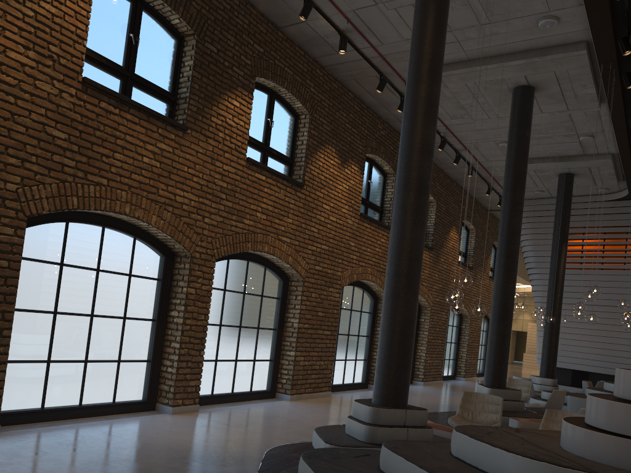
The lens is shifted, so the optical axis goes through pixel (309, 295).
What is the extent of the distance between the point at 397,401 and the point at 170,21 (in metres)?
5.71

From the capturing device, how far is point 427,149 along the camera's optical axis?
18.8ft

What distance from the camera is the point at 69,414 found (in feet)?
21.3

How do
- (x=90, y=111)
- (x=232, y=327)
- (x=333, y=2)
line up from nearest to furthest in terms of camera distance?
(x=90, y=111)
(x=333, y=2)
(x=232, y=327)

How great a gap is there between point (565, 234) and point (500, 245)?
552 centimetres

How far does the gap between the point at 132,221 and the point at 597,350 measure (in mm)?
14270

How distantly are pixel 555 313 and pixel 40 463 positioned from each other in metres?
12.6

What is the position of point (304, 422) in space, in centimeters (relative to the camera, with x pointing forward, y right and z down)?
(794, -7, 187)

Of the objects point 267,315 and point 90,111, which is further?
point 267,315

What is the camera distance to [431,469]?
3.15m

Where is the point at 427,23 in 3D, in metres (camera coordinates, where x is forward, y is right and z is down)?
(5.77, 1.25, -2.89)

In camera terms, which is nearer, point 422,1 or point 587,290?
point 422,1

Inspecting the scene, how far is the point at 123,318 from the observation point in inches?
279

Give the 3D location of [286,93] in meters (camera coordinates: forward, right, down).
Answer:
(9.24, -0.39, -3.44)

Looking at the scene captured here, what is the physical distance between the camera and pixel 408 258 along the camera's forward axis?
5647mm

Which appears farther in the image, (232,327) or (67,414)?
(232,327)

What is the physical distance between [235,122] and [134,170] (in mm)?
2090

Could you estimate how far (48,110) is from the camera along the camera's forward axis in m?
5.70

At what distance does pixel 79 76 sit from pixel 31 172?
4.08 ft

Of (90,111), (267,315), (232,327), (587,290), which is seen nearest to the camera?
(90,111)

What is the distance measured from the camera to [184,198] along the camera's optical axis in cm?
738

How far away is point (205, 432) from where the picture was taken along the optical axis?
6.64m

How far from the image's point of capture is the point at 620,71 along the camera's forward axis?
8.81 m
